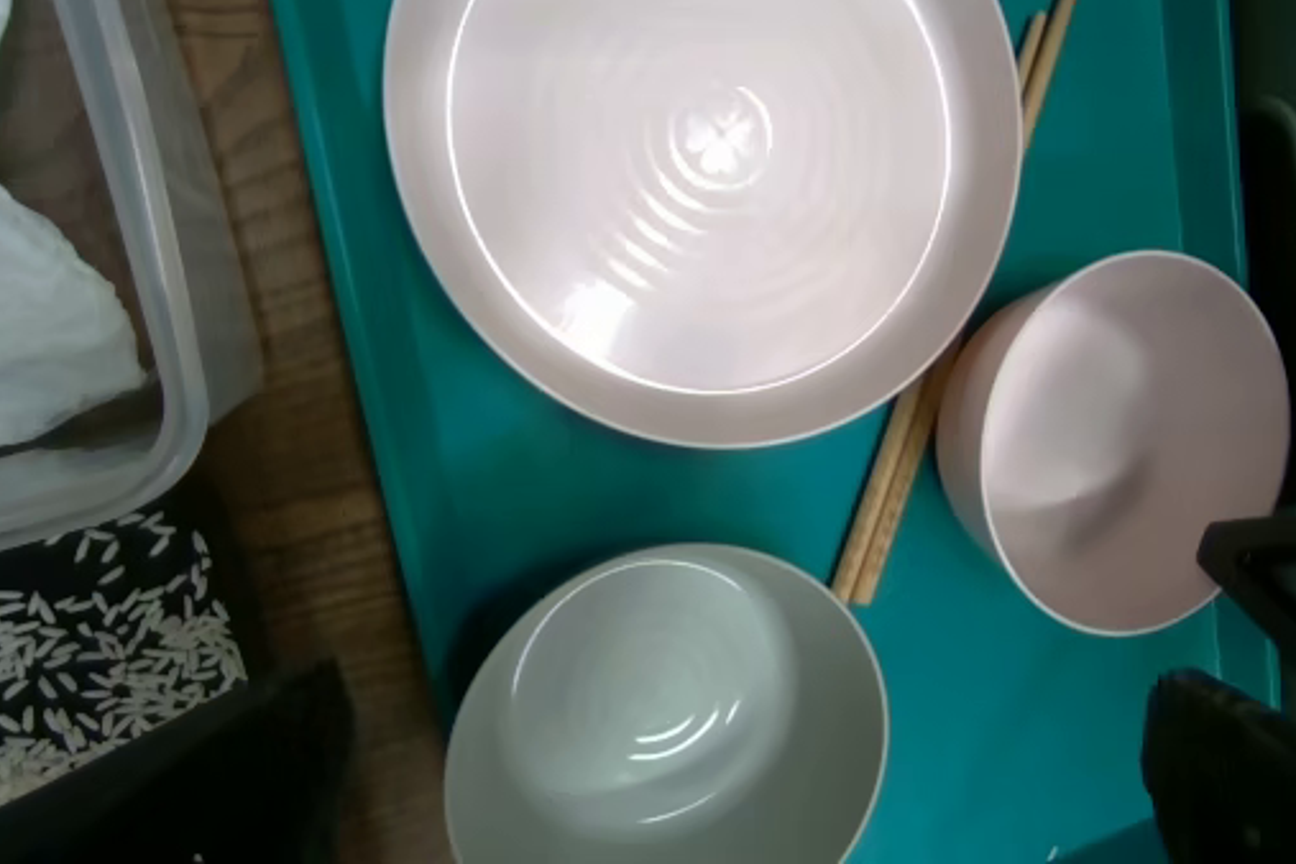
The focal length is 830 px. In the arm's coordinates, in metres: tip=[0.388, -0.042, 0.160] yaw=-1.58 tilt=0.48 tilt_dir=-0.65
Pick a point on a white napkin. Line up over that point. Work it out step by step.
White napkin: pixel (29, 323)
Going straight down, the gripper lands at: (587, 473)
Gap right in the picture ≈ -0.136 m
Gap up in the picture ≈ 0.044 m
Picture right, in the arm's axes = (cos(yaw), sin(yaw)) = (cos(-1.58), sin(-1.58)) = (-0.009, -1.000)
Picture up, in the arm's axes = (-sin(yaw), cos(yaw)) = (1.000, -0.009)
Move = gap right × picture right + gap up × picture up = -0.136 × (-0.009, -1.000) + 0.044 × (1.000, -0.009) = (0.045, 0.136) m
Goal = tip + move = (0.388, -0.042) + (0.045, 0.136) = (0.433, 0.094) m
Distance to move = √(0.045² + 0.136²) = 0.143 m
Lined up before the move (within 0.02 m)? 0.143 ≥ 0.02, so no
